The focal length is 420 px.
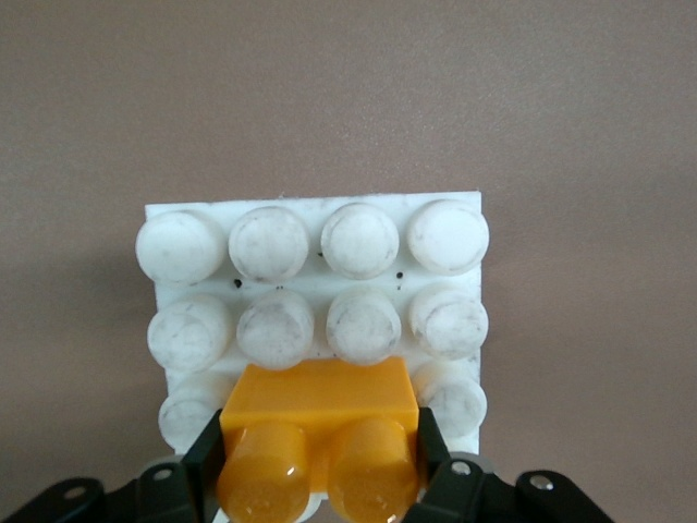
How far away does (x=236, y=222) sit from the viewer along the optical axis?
0.440ft

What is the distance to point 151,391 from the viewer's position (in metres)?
0.175

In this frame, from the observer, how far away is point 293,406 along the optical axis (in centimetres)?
12.8

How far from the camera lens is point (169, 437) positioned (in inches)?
5.77

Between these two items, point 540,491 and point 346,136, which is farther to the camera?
point 346,136

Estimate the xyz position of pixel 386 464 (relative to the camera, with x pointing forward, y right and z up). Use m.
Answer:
(0.112, 0.009, -0.053)

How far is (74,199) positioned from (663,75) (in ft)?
0.741

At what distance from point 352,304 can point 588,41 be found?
5.05 inches

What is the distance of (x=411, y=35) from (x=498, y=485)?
14.8cm

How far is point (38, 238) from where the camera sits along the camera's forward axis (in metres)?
0.162

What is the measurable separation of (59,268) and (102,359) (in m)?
0.040

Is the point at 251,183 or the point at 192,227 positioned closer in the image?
the point at 192,227

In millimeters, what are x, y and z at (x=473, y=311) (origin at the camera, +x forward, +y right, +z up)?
(141, 41, -15)

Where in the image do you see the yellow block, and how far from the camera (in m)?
(319, 435), 0.126 m

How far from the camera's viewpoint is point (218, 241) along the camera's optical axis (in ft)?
0.456

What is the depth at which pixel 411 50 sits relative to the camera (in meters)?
0.152

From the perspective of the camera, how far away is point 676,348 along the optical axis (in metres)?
0.175

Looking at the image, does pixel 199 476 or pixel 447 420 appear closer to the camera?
pixel 199 476
